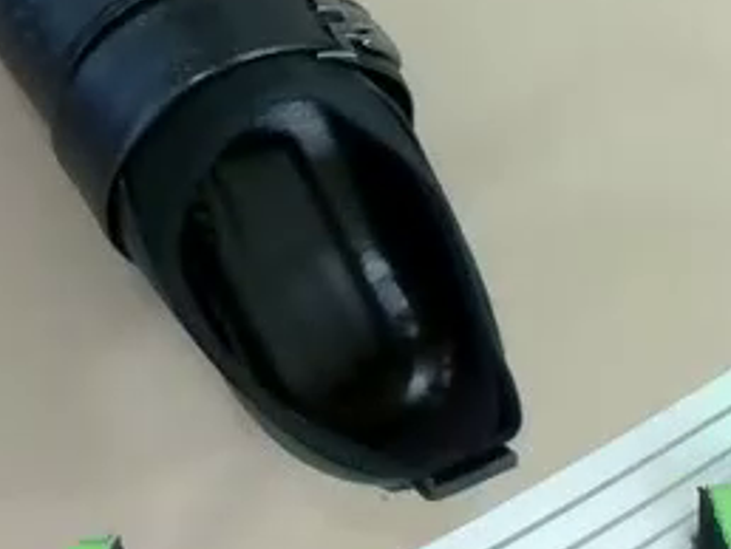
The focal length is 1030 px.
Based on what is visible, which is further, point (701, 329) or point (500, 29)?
point (701, 329)

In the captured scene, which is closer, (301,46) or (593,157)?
(301,46)

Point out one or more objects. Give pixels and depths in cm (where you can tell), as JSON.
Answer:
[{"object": "tan table", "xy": [681, 60], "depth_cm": 35.1}, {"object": "white slatted panel", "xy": [483, 530]}]

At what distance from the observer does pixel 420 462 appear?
0.24 m

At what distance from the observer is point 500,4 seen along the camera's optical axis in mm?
319

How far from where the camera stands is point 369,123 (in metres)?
0.22

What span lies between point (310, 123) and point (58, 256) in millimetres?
113

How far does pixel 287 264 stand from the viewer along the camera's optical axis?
9.12 inches

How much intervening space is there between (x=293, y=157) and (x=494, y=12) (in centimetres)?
12.5

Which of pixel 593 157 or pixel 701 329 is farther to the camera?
pixel 701 329

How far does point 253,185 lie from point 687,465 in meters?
0.46

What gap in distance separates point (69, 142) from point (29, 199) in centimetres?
7.7

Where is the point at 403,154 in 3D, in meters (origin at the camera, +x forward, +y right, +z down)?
(0.226, 0.008, -0.027)

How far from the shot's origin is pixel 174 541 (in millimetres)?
334

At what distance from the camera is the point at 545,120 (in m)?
0.34

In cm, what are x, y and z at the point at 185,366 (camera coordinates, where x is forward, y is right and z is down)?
(31.7, -5.6, 2.9)

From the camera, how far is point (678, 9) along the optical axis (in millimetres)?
345

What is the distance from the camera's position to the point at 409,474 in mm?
244
